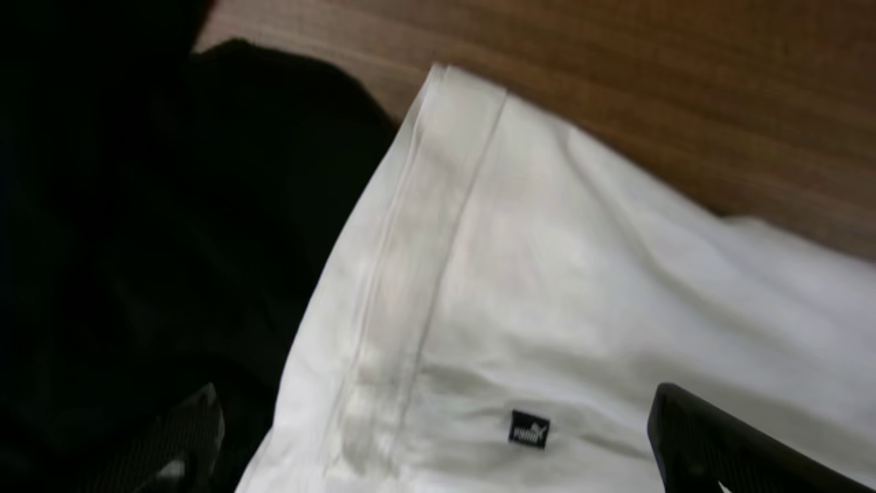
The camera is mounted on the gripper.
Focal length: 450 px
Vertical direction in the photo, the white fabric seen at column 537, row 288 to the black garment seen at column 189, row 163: up.
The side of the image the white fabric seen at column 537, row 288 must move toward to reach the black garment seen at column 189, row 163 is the left.
